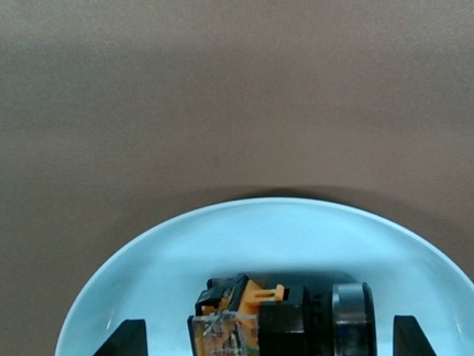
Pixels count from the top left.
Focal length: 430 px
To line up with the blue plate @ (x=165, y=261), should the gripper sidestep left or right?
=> Left.
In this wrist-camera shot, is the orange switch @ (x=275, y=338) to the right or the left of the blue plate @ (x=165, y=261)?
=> Right.
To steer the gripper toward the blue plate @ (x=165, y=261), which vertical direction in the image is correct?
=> Up.
